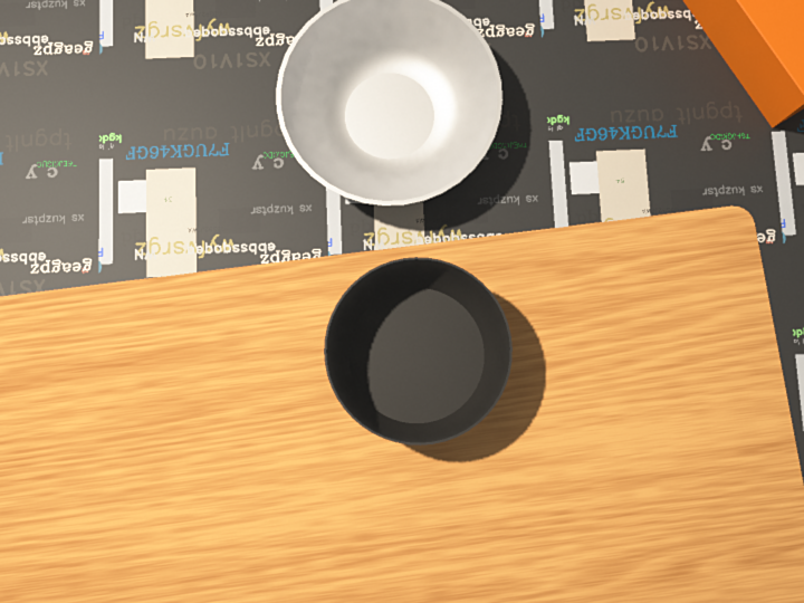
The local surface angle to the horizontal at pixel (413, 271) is 74°.
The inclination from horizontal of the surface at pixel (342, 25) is 57°.
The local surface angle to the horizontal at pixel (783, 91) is 90°.
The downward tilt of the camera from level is 82°.
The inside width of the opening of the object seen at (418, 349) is 11.8 centimetres.
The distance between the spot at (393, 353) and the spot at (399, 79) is 19.8 centimetres.
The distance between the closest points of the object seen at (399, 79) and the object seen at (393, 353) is 3.7 centimetres.
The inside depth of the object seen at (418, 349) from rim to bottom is 4.6 centimetres.
